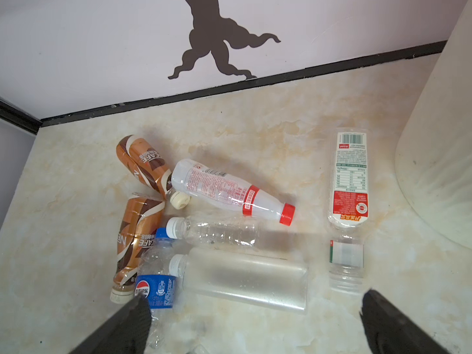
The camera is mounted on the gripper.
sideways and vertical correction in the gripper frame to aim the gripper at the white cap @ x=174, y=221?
left by 127 millimetres; down by 129 millimetres
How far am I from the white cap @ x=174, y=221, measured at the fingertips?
289 millimetres
